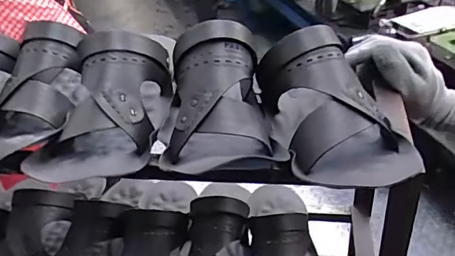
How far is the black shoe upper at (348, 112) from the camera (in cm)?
39.4
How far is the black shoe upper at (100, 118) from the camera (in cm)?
44.1
